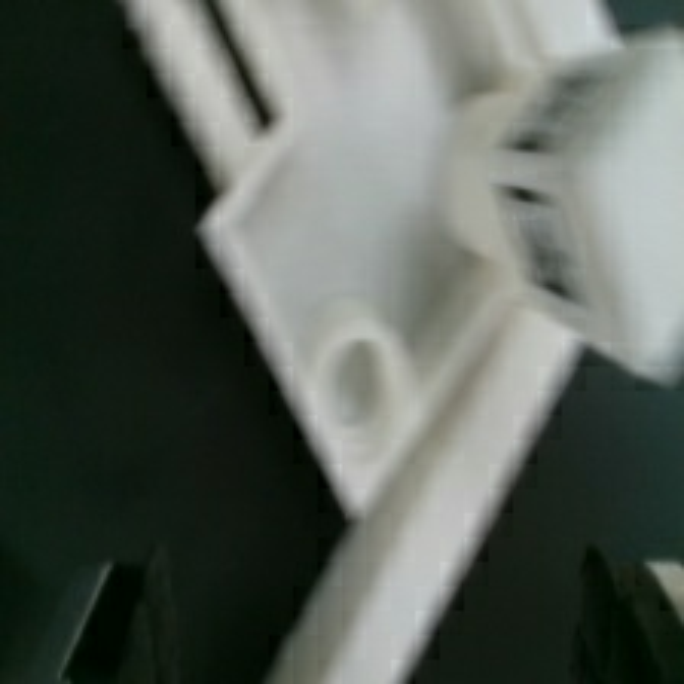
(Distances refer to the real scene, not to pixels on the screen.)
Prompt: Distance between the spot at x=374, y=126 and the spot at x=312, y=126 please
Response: 2.3 cm

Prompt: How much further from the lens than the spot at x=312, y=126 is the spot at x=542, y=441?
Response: 3.8 cm

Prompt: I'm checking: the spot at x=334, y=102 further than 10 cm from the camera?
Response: Yes

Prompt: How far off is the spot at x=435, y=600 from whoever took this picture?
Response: 17.3 cm

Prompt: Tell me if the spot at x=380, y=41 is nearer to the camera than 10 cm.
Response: No

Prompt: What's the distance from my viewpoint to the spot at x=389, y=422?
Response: 16.7 cm

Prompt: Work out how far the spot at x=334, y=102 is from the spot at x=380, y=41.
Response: 2.1 cm

